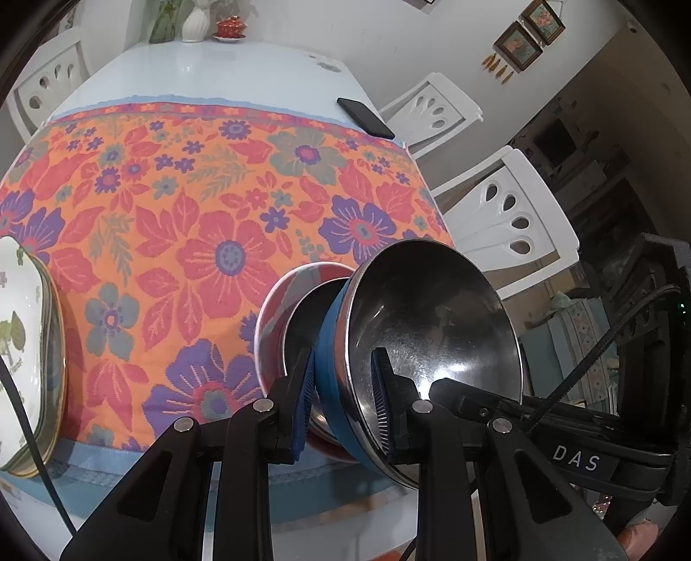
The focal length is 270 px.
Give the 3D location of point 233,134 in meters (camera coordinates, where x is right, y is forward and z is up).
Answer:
(-0.152, 0.304, 0.215)

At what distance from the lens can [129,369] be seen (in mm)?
148

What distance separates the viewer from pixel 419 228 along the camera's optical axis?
36.9 centimetres

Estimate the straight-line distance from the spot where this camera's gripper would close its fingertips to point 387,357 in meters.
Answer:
0.028

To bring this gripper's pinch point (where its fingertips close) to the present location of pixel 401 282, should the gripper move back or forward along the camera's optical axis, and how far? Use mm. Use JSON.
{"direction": "forward", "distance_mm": 23}

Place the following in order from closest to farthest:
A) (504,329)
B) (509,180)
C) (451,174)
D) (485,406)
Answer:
(485,406), (504,329), (509,180), (451,174)

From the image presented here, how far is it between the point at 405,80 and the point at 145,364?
4.084ft

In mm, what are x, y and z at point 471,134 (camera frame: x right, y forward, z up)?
(711, 1160, 849)

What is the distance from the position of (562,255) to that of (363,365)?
565mm

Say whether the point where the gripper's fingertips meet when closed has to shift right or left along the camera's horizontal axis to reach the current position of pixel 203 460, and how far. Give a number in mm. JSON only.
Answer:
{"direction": "left", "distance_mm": 42}

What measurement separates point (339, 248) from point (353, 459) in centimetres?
21.3

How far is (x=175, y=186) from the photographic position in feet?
0.760

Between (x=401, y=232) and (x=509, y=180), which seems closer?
(x=401, y=232)

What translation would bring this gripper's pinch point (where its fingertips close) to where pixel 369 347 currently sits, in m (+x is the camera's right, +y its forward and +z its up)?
(0.016, 0.020, 0.001)

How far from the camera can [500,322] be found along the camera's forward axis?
14.3cm

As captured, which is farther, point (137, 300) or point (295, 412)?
point (137, 300)

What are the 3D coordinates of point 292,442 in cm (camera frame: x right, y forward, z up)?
(-1.5, 6.7, -4.5)

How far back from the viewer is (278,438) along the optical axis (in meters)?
0.068

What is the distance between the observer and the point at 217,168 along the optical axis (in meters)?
0.266

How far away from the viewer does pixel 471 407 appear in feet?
0.378

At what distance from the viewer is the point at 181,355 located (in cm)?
17.4

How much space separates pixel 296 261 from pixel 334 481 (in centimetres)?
20.9

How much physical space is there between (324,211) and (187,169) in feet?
0.574

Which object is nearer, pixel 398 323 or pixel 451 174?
pixel 398 323

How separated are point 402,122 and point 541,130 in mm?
3344

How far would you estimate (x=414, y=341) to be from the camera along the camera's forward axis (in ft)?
0.546

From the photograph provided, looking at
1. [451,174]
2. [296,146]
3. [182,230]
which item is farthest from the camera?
[451,174]
